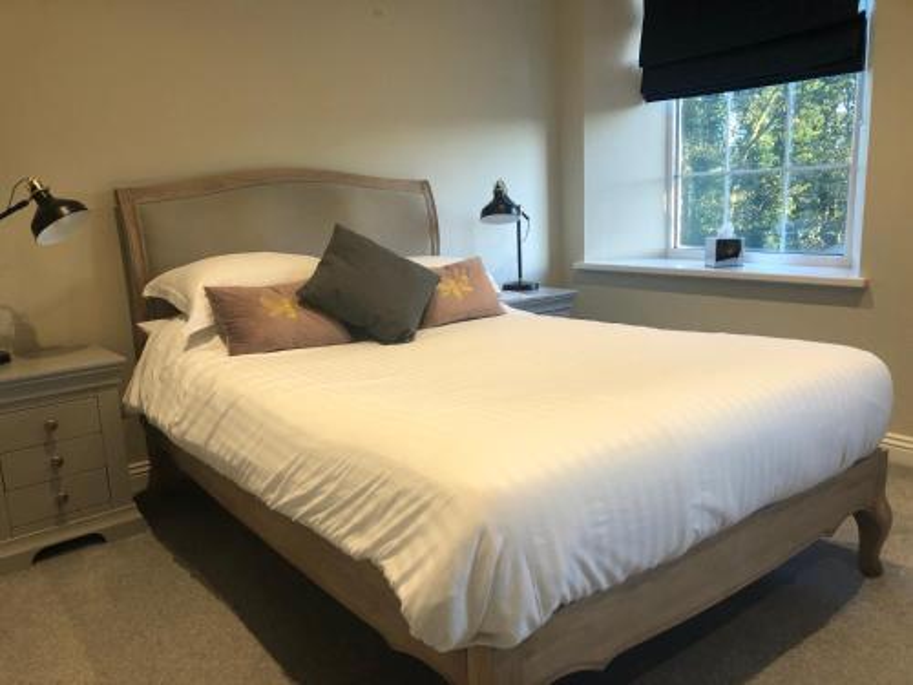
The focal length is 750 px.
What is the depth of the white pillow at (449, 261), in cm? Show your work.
Edge pixels: (408, 258), (501, 291)
Physical size ≈ 41.7 cm
Size in the image = √((501 - 408)² + (291 - 258)²) = 99 px
Depth = focal length × physical size / size in the image = 750 × 41.7 / 99 = 315.9 cm
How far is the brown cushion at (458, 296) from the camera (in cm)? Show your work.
Edge pixels: (422, 324), (504, 309)
Physical size ≈ 32.6 cm
Size in the image = √((504 - 422)² + (324 - 309)²) = 83 px
Depth = focal length × physical size / size in the image = 750 × 32.6 / 83 = 294.6 cm
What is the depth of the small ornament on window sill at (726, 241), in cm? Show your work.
Edge pixels: (725, 220), (725, 267)
Physical size ≈ 23.0 cm
Size in the image = 267 - 220 = 47 px
Depth = focal length × physical size / size in the image = 750 × 23.0 / 47 = 367.0 cm
